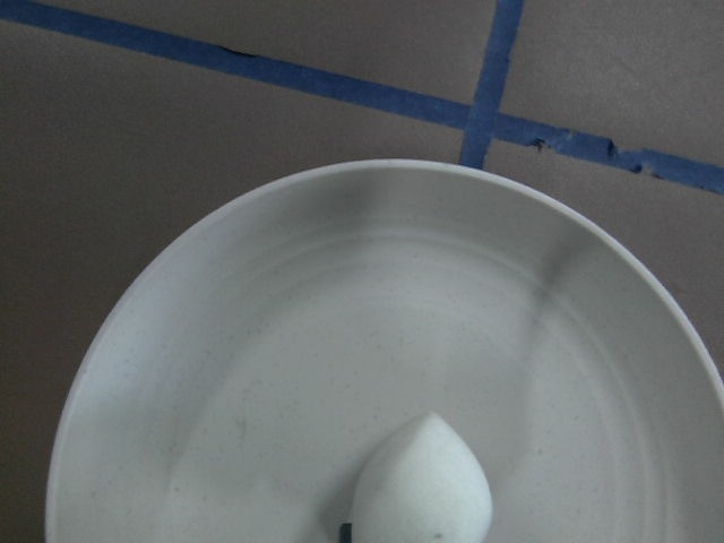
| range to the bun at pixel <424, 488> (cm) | 15 |
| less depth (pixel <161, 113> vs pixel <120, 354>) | pixel <120, 354> |
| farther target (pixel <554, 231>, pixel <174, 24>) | pixel <174, 24> |
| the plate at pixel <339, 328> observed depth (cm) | 18 |
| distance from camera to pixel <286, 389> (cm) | 18 |
